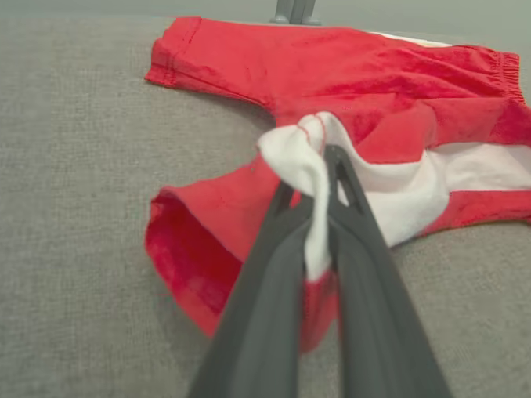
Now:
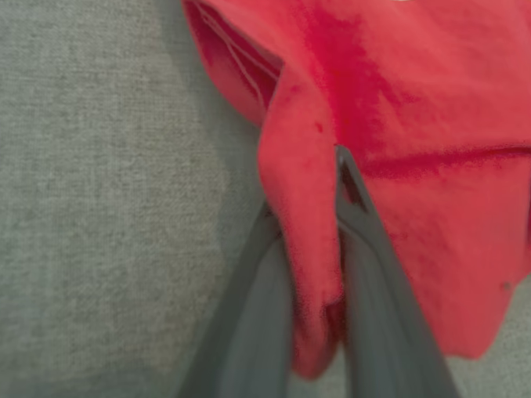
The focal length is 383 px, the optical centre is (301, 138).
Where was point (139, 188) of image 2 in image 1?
[178, 362]
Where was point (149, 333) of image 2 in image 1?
out of view
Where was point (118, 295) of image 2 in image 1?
out of view
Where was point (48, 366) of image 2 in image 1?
out of view
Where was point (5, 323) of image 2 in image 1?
out of view
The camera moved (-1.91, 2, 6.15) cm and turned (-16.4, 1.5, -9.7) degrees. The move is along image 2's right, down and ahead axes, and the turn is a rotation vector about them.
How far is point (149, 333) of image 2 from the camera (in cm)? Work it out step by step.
Same point in image 1: out of view, so can't triangulate
Depth ≈ 8.8 cm
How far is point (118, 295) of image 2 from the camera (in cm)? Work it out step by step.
Same point in image 1: out of view, so can't triangulate
Depth ≈ 8.8 cm
